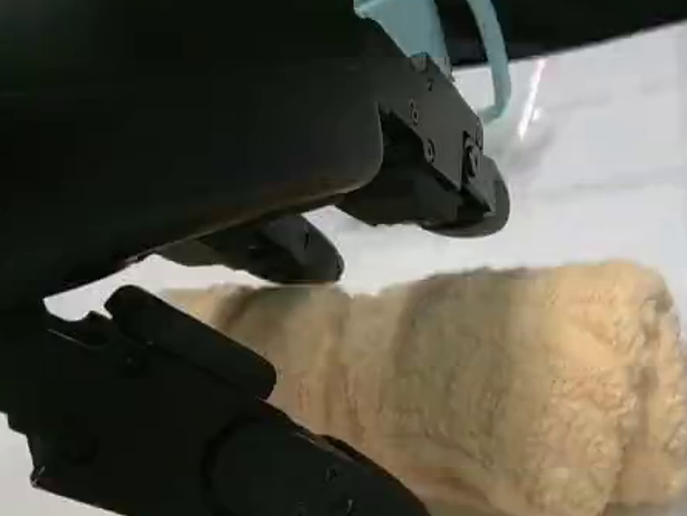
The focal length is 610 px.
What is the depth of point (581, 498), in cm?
12.2
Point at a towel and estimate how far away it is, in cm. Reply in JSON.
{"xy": [524, 394], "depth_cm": 12.6}
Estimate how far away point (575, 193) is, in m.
0.265
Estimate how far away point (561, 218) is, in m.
0.254
